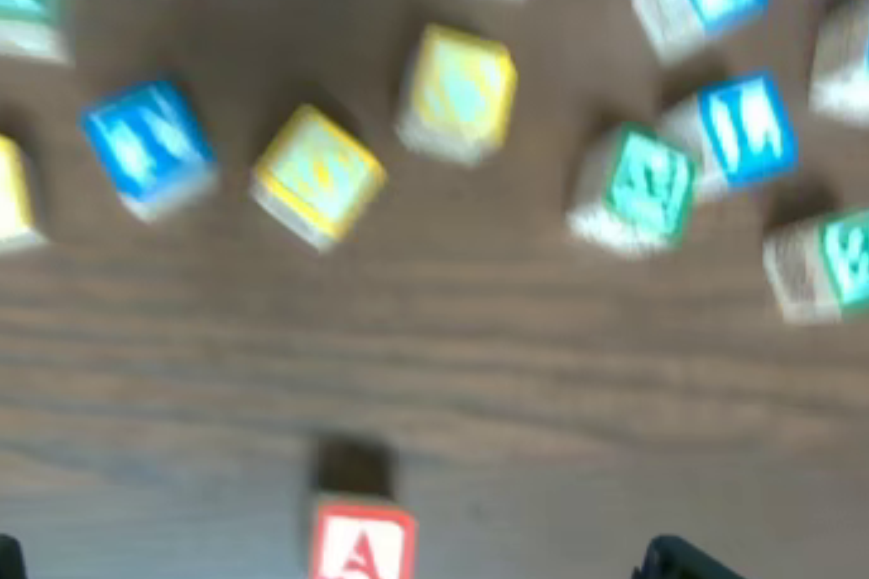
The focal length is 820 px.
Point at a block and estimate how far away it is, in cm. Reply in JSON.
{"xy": [322, 175], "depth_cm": 26.2}
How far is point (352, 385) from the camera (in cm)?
28.8
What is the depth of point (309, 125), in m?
0.26
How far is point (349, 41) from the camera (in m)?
0.30
